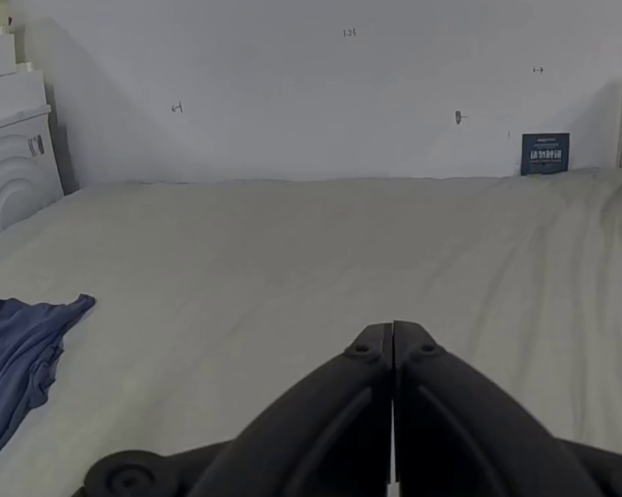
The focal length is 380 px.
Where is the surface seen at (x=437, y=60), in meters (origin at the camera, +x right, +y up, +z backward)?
(0.375, 0.571, -1.001)

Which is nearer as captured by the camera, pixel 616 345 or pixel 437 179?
pixel 616 345

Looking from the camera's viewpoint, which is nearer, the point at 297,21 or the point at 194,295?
the point at 194,295

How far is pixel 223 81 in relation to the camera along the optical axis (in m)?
1.18

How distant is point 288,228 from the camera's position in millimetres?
861

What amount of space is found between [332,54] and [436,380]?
116.6 centimetres

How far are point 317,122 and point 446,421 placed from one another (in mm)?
1188

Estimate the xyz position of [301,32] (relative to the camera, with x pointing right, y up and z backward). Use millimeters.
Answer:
(-52, 666, -1050)

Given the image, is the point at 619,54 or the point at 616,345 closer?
the point at 616,345

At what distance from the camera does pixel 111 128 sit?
1357 mm

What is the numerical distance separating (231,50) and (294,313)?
0.95 meters

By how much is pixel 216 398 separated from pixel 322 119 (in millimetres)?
946

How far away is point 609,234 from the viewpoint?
584mm

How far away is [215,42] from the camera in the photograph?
112.2cm

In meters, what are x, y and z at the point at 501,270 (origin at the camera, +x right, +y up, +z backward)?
(0.316, -0.047, -0.581)

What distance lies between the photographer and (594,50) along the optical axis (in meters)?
0.85

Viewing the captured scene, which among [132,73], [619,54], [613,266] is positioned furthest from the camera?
[132,73]

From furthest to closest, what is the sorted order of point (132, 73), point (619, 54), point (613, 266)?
1. point (132, 73)
2. point (619, 54)
3. point (613, 266)

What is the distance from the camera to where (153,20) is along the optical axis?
1.13 meters

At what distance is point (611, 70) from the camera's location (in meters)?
0.86

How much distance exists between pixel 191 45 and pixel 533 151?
4.019 feet

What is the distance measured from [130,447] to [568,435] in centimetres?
47.5

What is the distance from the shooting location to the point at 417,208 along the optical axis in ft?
2.87
